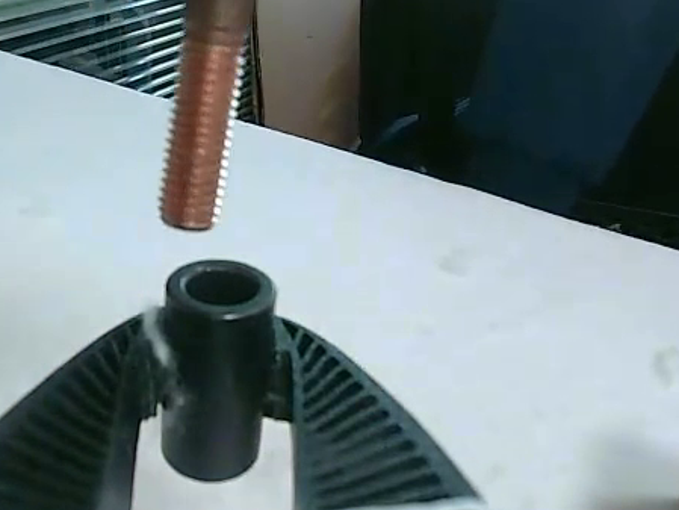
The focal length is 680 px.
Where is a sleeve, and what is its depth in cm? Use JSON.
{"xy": [217, 385], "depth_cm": 12.0}
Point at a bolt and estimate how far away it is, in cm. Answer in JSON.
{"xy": [215, 53], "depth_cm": 9.0}
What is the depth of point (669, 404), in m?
0.303
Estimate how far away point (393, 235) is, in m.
0.418
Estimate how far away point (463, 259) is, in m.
0.395
